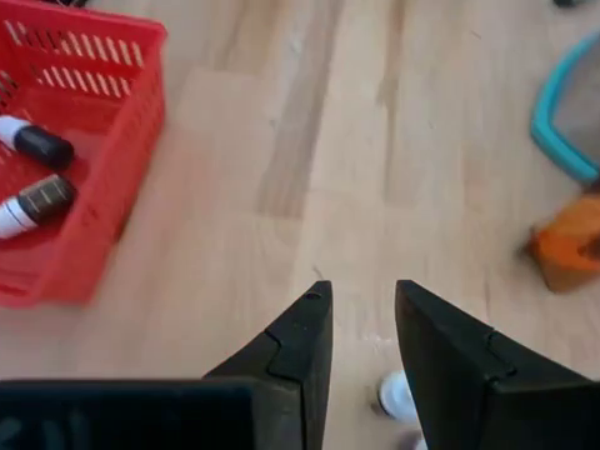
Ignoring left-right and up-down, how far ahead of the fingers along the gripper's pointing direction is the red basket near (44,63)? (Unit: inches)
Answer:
6 inches
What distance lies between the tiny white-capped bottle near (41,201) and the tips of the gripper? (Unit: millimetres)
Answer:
182 millimetres
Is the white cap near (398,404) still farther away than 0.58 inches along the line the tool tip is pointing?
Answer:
yes
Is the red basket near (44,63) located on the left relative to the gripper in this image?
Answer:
yes
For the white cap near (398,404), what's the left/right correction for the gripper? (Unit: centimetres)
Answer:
right by 2 centimetres
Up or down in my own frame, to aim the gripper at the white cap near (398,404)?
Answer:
down
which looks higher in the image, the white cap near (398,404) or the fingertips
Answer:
the fingertips
